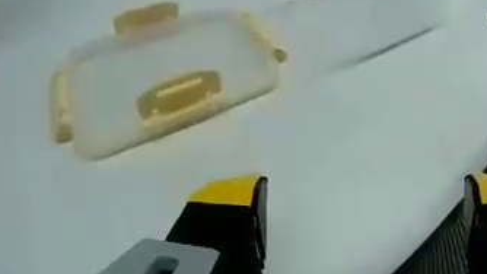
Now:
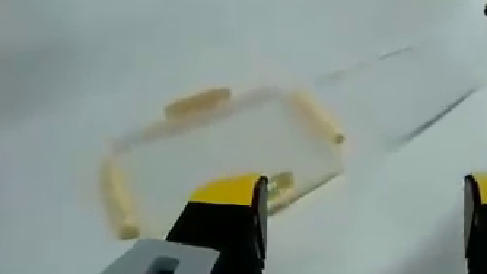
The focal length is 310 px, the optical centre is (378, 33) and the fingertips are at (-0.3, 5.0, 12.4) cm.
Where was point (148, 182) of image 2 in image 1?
[92, 90]
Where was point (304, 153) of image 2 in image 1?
[242, 68]
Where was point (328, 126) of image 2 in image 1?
[269, 42]
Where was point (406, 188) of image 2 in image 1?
[345, 108]
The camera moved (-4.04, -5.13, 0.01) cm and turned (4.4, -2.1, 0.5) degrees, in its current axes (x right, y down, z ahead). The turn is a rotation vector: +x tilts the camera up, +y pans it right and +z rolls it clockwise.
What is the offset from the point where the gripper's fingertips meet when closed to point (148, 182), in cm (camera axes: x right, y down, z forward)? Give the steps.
Match in image 1: (92, 90)
Lens distortion: too large to triangulate
Depth by eye: about 16.0 cm
Right of the camera: about -16.9 cm
Down from the camera: about 10.9 cm
From the fingertips = (right, down, depth) - fingertips = (-16.9, 10.9, 16.0) - (-0.3, 5.0, 12.4) = (-16.6, 5.9, 3.6) cm
Would closing now pinch that exact spot? no
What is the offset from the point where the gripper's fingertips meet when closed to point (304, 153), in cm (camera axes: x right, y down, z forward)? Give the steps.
Match in image 1: (242, 68)
Lens distortion: too large to triangulate
Depth by eye: about 23.6 cm
Right of the camera: about -6.1 cm
Down from the camera: about 9.9 cm
From the fingertips = (right, down, depth) - fingertips = (-6.1, 9.9, 23.6) - (-0.3, 5.0, 12.4) = (-5.8, 4.9, 11.2) cm
Would closing now pinch that exact spot? no
